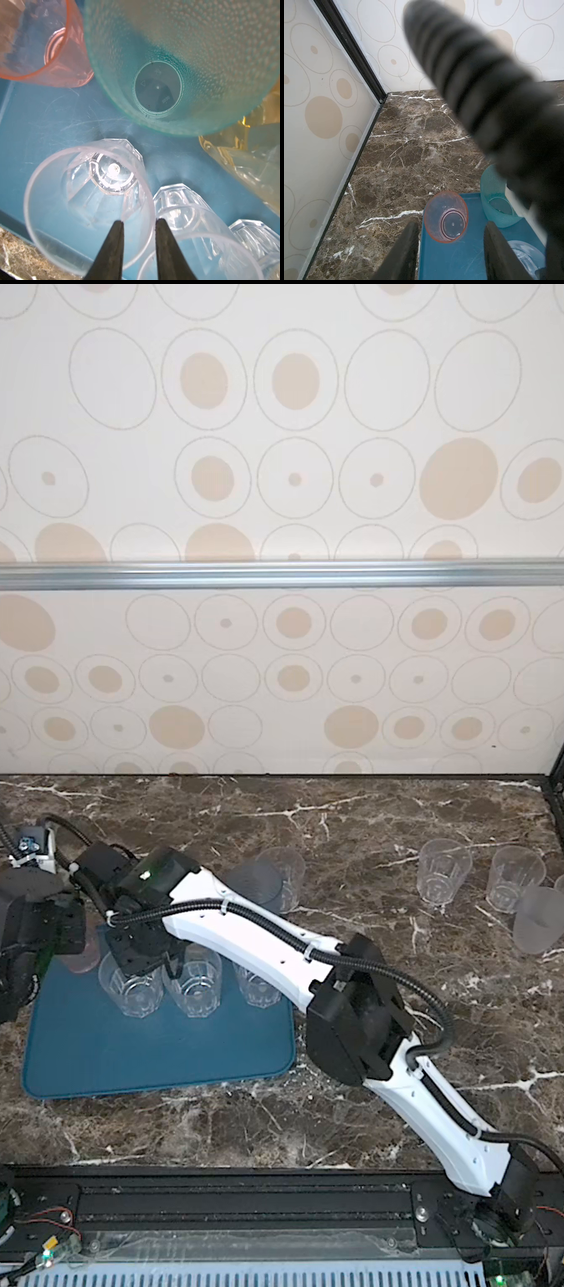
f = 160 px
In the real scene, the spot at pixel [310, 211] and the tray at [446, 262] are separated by 35.0 centimetres, point to point.
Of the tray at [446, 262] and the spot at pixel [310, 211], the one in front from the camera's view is the tray at [446, 262].
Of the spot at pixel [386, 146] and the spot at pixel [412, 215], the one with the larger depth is the spot at pixel [386, 146].
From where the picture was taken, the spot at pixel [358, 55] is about 54.6 centimetres away.
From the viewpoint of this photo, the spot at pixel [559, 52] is 40.8 centimetres away.
